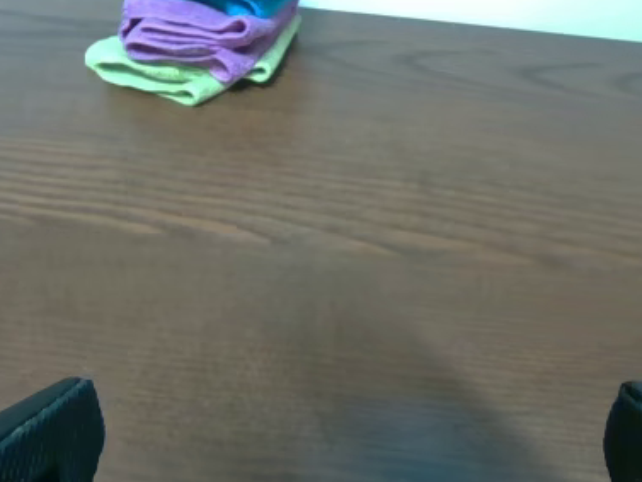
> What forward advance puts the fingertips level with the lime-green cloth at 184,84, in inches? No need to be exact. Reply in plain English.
Looking down the gripper's axis, the fingertips are behind the lime-green cloth at 184,84 by 14 in.
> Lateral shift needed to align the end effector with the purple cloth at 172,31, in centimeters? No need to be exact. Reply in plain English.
Taken left-right from the claw, the purple cloth at 172,31 is located 13 cm left.
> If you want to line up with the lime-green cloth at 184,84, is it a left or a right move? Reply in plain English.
To reach the lime-green cloth at 184,84, the hand has to go left.
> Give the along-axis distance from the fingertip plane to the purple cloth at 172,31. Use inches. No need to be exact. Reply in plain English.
In the gripper's forward direction, the gap from the tips to the purple cloth at 172,31 measures 14 in.
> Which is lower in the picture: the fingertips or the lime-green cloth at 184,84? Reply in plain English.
In the picture, the fingertips appear lower than the lime-green cloth at 184,84.
